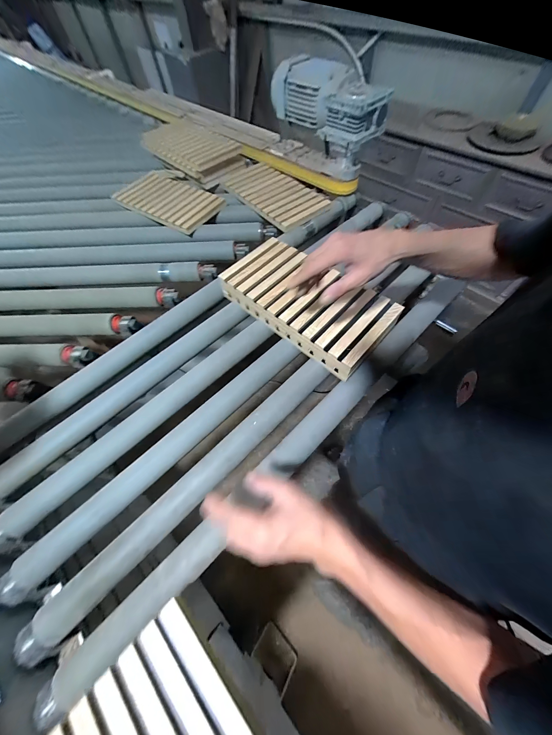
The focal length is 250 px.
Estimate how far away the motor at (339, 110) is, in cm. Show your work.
Edge pixels: (281, 61), (380, 135)
True size ≈ 34.3 cm
Size in the image = √((380 - 281)² + (135 - 61)²) = 124 px
Depth = focal length × true size / size in the image = 250 × 34.3 / 124 = 69.2 cm
